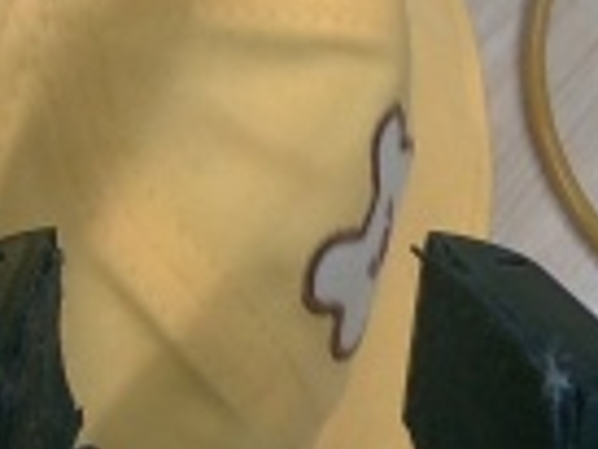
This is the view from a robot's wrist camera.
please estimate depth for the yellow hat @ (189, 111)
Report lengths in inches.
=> 6.1
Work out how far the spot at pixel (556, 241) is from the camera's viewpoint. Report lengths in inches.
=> 10.2
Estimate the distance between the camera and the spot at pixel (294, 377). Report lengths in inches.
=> 6.5
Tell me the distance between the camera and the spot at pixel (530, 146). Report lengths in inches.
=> 10.4
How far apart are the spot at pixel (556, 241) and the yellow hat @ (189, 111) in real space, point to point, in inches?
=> 5.3
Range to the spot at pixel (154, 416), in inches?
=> 6.0
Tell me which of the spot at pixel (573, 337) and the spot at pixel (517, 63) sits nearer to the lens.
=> spot at pixel (573, 337)
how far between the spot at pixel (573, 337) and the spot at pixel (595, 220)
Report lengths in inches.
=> 7.0
